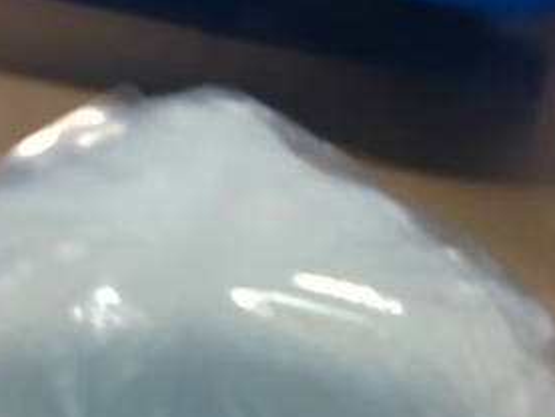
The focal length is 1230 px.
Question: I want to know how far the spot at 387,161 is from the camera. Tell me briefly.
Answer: 16.2 cm, roughly.

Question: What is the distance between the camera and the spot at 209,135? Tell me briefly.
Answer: 11.4 cm, roughly.

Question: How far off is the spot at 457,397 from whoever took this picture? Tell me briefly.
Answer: Depth: 9.6 cm.

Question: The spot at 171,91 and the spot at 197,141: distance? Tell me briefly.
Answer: ~5.8 cm

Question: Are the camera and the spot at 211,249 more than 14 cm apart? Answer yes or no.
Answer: No.

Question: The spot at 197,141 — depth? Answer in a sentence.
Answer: That's 11.3 cm.

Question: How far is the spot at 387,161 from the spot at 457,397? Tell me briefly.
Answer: ~6.9 cm

